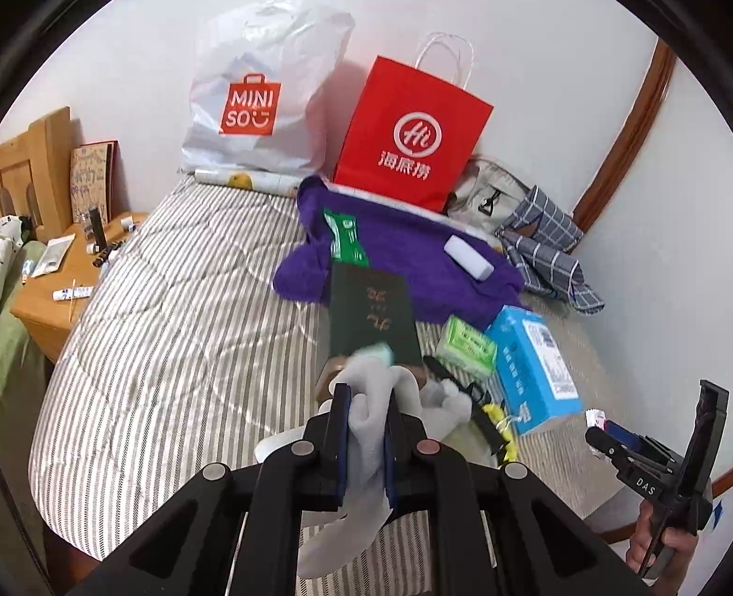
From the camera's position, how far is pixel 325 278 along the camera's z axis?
0.953 ft

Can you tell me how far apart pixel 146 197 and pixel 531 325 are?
0.849 metres

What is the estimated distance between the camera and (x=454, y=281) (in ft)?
1.395

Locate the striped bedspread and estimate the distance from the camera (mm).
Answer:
(181, 322), 236 mm

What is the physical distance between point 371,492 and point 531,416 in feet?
0.849

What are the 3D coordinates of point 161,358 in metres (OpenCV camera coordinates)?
(-0.182, 0.050, 0.204)

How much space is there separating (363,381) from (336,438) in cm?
3.4

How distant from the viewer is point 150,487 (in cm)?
13.1

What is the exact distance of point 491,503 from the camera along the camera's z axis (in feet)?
0.191

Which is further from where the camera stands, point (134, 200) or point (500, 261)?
point (134, 200)

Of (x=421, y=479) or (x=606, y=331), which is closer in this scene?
(x=421, y=479)

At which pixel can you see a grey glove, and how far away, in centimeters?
(367, 429), 9.3 centimeters

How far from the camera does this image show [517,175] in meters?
0.511

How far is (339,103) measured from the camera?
478 millimetres

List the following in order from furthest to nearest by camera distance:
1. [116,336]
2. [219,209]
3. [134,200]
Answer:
[134,200] → [219,209] → [116,336]

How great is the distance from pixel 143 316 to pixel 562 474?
52.2 centimetres

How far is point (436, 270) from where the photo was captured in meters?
0.429

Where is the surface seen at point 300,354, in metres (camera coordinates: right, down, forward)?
(-0.062, 0.053, 0.261)

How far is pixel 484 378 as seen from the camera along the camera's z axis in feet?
1.021
